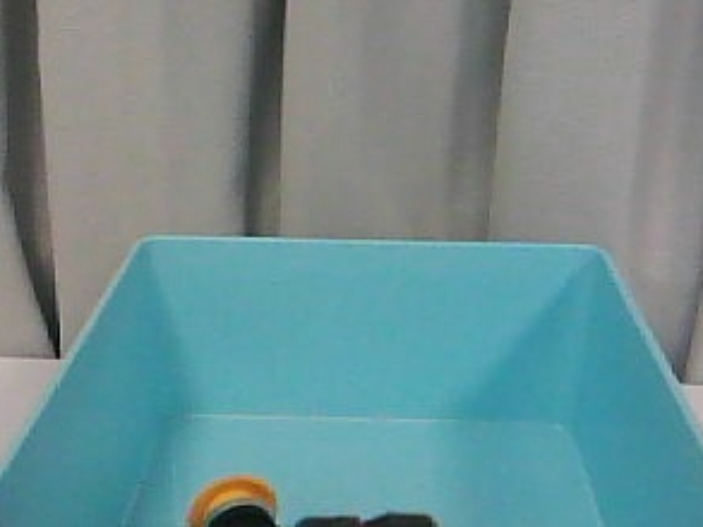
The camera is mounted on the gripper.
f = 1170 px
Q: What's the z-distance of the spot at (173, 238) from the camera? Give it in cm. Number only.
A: 58.5
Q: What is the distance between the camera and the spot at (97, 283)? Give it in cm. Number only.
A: 66.2
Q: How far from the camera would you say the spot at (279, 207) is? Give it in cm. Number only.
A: 64.9
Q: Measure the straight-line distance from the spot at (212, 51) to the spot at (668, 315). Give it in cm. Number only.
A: 29.4
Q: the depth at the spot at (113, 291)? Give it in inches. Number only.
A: 20.2
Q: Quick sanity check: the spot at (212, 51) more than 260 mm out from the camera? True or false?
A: true
